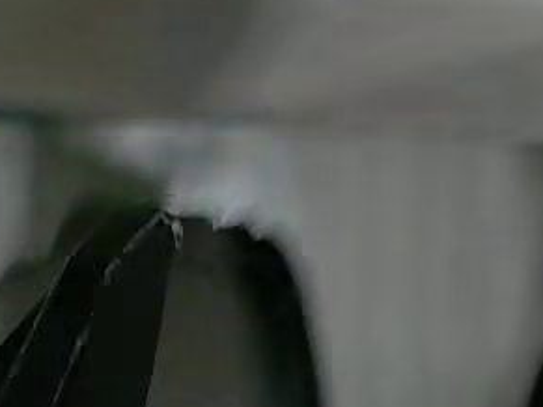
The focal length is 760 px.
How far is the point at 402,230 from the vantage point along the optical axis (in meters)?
0.551

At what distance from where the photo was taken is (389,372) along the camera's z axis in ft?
1.819

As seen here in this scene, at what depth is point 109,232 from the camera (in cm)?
10.0

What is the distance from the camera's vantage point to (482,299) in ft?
1.860

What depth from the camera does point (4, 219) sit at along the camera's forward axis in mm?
491

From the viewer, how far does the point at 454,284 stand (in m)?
0.563
